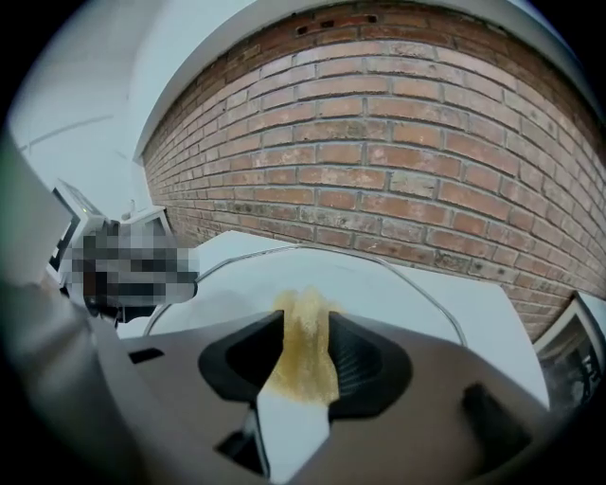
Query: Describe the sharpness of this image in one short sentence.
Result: The image is somewhat soft and blurry, especially towards the edges.
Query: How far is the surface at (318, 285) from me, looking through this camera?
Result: approximately 24.0 cm
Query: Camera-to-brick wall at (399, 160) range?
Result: approximately 27.3 cm
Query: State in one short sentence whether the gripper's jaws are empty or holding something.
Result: The jaws are holding something pale yellow.
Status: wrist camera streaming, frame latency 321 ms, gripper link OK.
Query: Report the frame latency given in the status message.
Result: 321 ms
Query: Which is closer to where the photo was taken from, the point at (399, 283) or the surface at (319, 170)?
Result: the point at (399, 283)
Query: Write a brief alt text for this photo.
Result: Fisheye view of a gripper facing a brick wall
